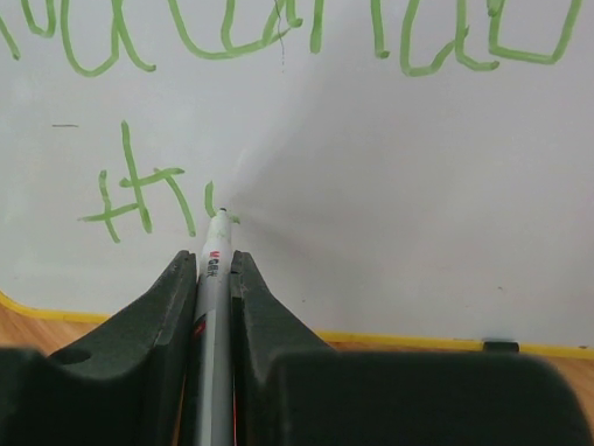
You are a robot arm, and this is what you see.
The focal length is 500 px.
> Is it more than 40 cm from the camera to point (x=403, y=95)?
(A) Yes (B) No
(B)
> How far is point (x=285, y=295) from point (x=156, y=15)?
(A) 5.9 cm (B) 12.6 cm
(B)
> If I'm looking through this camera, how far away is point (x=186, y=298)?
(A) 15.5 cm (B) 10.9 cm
(B)
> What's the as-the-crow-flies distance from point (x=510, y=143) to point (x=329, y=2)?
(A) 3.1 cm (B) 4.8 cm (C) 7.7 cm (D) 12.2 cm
(C)
